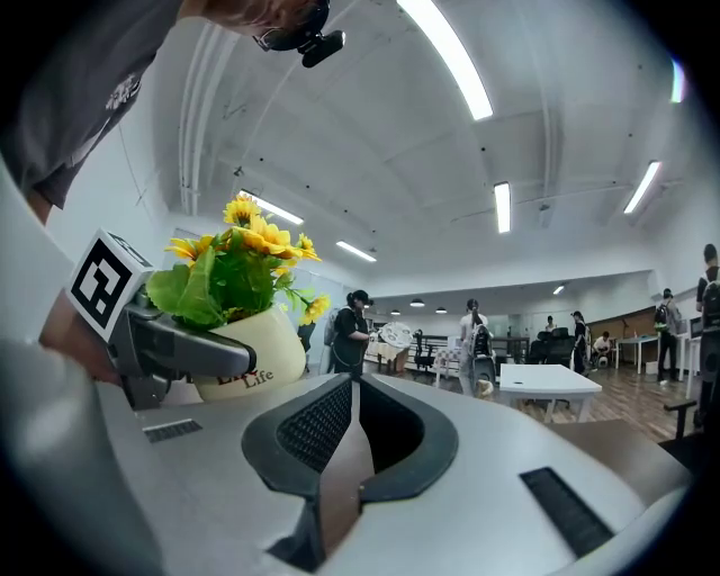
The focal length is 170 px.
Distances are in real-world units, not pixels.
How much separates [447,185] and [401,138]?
125.0 cm

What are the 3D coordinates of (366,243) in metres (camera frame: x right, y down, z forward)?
(0.178, -1.306, 4.970)

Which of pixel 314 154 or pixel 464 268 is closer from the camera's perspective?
pixel 314 154

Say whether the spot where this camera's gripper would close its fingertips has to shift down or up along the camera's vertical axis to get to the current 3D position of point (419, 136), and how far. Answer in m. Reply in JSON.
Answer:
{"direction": "up", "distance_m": 2.288}

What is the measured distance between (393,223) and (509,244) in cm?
289.8

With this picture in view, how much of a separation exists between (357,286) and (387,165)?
3681mm

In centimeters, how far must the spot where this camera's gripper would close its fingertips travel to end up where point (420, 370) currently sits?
483.1

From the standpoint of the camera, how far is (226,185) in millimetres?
2818

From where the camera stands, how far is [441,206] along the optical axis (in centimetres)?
327.0

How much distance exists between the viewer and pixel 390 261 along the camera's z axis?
535.7 cm

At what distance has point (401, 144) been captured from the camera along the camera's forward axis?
214.5 centimetres

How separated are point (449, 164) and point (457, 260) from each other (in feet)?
7.960

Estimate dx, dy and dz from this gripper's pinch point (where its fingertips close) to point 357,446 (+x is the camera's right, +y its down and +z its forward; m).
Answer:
(-0.004, 0.546, 0.398)

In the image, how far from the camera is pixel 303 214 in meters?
3.835

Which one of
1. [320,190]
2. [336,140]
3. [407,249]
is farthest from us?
[407,249]

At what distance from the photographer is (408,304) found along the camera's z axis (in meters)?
6.389

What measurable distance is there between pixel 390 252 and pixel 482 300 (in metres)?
4.028

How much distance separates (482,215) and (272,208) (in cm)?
430.1

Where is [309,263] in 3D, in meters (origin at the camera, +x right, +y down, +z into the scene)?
(-1.362, -0.640, 4.487)

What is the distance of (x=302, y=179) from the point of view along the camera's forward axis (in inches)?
118.51

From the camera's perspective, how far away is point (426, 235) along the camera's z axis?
4.410m

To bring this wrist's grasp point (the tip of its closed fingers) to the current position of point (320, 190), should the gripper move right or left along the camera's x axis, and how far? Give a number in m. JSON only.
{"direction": "left", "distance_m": 0.851}

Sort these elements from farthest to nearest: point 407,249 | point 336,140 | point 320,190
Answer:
point 407,249, point 320,190, point 336,140

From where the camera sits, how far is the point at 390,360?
4.053m

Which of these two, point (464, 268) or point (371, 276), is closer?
point (464, 268)

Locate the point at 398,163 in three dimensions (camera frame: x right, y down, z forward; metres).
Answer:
(0.659, -2.115, 2.501)

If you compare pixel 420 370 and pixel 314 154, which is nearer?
pixel 314 154
